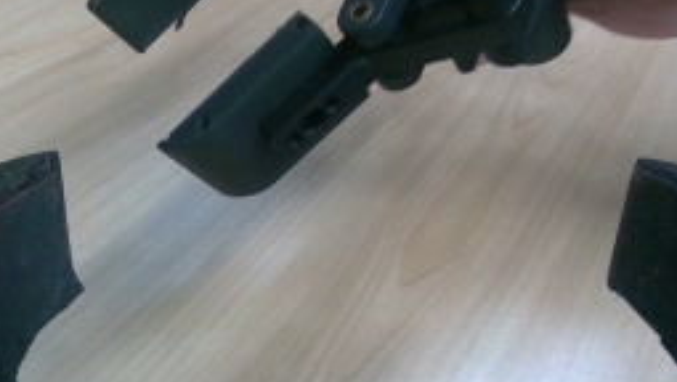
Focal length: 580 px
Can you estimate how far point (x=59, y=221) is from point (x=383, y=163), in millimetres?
219 millimetres.
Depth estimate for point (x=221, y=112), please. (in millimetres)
108 millimetres.
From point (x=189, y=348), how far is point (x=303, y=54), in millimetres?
142 millimetres.
